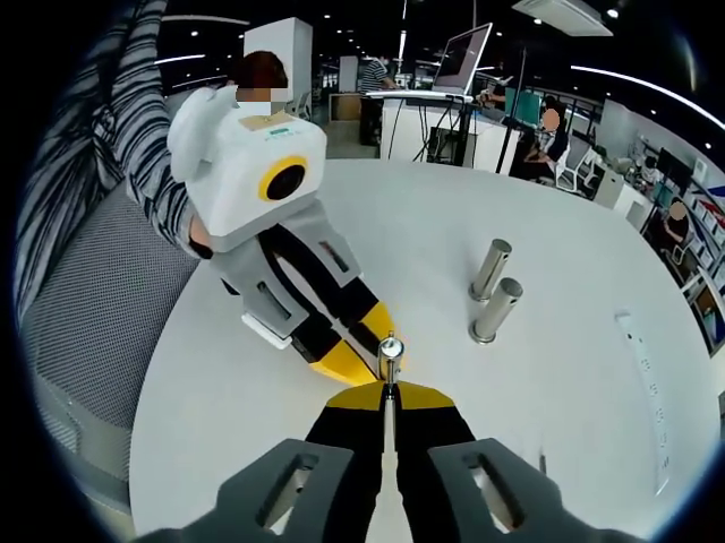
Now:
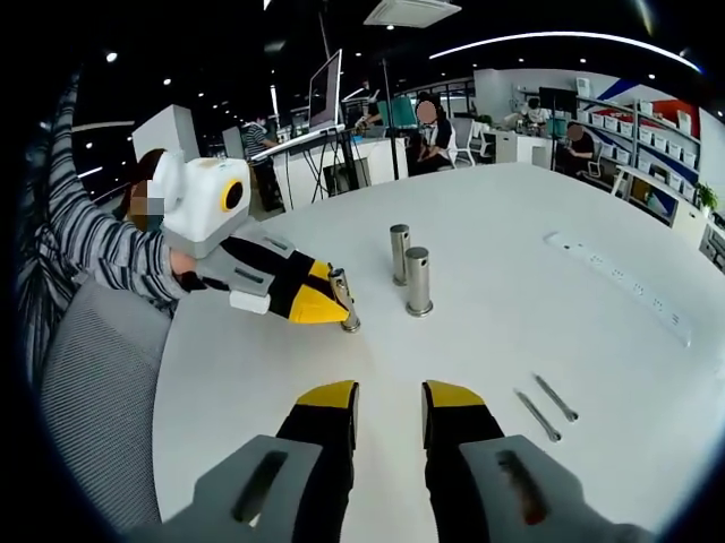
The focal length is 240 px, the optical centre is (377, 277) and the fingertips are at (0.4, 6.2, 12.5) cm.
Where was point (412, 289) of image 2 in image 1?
[487, 315]
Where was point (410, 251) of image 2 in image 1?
[506, 282]
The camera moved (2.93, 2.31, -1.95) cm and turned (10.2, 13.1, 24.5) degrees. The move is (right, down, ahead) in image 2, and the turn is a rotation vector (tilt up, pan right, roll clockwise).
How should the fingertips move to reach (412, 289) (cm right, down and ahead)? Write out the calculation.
Match in image 1: (487, 315)
Lens distortion: too large to triangulate
Depth by eye ≈ 21.0 cm
Right of the camera = (x − centre x) × depth ÷ focal length = (412 − 377) × 21.0 ÷ 240 = 3.1 cm
Down from the camera = (y − centre y) × depth ÷ focal length = (289 − 277) × 21.0 ÷ 240 = 1.1 cm
From the fingertips = (right, down, depth) − fingertips = (3.1, 1.1, 21.0) − (0.4, 6.2, 12.5) = (2.7, -5.1, 8.5) cm
If I closed now, would that point be between the fingertips? no
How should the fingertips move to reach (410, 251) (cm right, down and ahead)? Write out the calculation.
Match in image 1: (506, 282)
Lens distortion: too large to triangulate
Depth by eye ≈ 19.8 cm
Right of the camera = (x − centre x) × depth ÷ focal length = (410 − 377) × 19.8 ÷ 240 = 2.7 cm
Down from the camera = (y − centre y) × depth ÷ focal length = (251 − 277) × 19.8 ÷ 240 = -2.1 cm
From the fingertips = (right, down, depth) − fingertips = (2.7, -2.1, 19.8) − (0.4, 6.2, 12.5) = (2.3, -8.3, 7.3) cm
If I closed now, would that point be between the fingertips? no
